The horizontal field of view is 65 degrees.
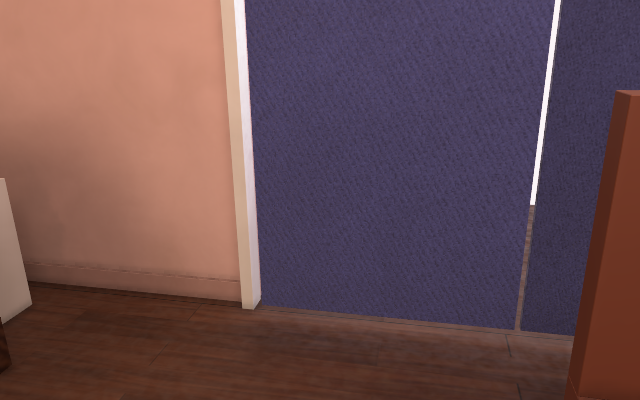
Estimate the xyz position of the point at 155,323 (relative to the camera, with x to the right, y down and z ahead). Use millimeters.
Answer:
(-639, 480, 1943)

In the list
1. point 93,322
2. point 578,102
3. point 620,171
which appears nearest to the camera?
point 620,171

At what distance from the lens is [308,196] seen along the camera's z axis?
1781 millimetres

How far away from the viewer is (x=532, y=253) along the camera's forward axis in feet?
5.50

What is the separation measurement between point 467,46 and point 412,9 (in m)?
0.20

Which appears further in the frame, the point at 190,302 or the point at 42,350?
the point at 190,302

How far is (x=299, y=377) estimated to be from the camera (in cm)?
162.4

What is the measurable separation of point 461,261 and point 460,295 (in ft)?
0.43

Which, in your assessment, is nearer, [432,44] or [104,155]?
[432,44]

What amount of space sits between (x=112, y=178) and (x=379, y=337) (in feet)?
4.08

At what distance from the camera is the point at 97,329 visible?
1909mm

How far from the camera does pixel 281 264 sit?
1.89 metres

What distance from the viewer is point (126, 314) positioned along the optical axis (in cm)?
201.0

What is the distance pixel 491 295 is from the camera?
1.75 m

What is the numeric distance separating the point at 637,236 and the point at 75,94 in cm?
195.4

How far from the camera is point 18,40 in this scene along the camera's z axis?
6.408ft

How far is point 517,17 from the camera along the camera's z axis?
1.47 meters

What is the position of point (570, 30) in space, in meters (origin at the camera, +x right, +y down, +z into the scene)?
(0.725, -0.491, 1.449)

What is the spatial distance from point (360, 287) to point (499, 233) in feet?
1.73

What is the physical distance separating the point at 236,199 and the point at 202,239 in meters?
0.29

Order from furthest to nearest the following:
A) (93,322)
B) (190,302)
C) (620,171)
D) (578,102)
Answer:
(190,302) → (93,322) → (578,102) → (620,171)

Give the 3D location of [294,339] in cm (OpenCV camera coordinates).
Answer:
(-9.3, 51.0, 182.8)

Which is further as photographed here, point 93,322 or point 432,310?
point 93,322
